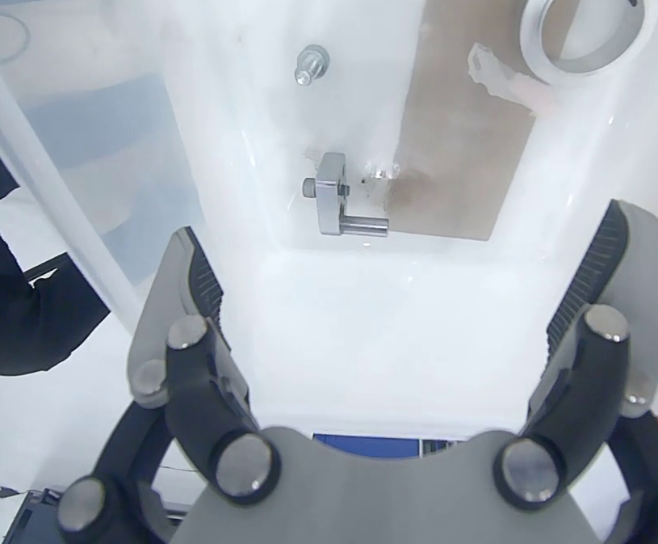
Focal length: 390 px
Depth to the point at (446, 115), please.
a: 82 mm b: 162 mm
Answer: b
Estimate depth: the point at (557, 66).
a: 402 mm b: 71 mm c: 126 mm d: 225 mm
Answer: c
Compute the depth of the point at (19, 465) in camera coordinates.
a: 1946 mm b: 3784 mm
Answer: b
